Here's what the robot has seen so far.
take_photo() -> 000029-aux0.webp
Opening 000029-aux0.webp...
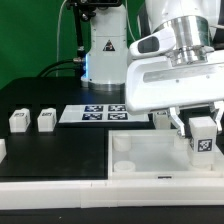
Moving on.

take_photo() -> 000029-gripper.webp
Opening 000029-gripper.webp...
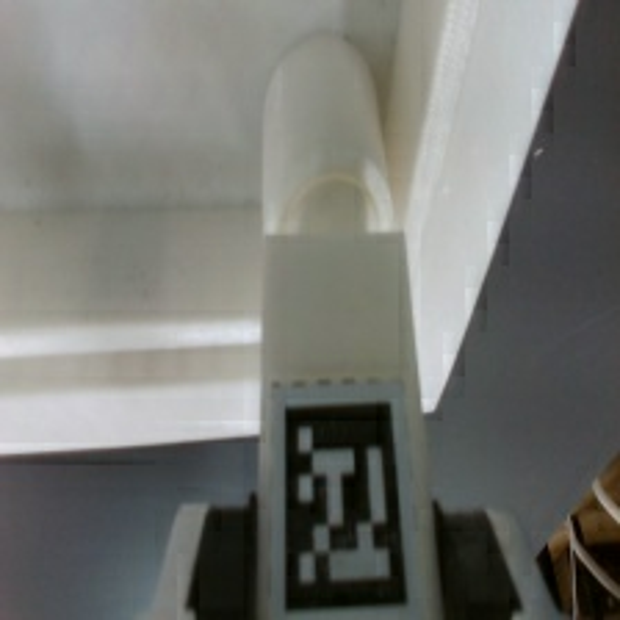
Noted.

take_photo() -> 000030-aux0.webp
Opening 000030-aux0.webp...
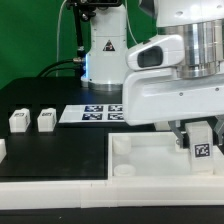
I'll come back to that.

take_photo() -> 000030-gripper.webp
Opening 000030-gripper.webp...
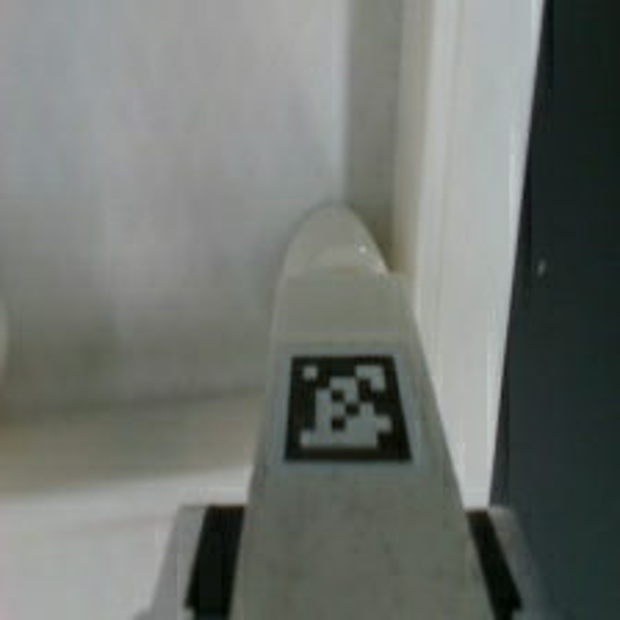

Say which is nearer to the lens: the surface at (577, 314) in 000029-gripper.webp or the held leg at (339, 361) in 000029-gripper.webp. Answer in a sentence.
The held leg at (339, 361) in 000029-gripper.webp is nearer the lens.
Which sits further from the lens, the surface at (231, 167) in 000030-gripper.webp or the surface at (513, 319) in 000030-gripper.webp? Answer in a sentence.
The surface at (513, 319) in 000030-gripper.webp is further away.
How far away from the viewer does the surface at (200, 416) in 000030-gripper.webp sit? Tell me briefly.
Looks like 14.1 centimeters.
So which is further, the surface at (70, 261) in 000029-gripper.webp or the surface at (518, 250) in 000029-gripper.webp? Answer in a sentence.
It's the surface at (518, 250) in 000029-gripper.webp.
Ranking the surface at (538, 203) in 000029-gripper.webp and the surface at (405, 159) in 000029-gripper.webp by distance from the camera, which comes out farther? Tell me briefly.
The surface at (538, 203) in 000029-gripper.webp.
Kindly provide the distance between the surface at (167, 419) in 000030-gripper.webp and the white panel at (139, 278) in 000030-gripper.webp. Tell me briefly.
roughly 2.7 centimeters
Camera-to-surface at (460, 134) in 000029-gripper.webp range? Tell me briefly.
Somewhere near 10.3 centimeters.
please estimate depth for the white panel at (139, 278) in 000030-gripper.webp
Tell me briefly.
Estimated at 13.6 centimeters.
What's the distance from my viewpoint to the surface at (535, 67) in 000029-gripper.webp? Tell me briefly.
About 9.5 centimeters from the camera.
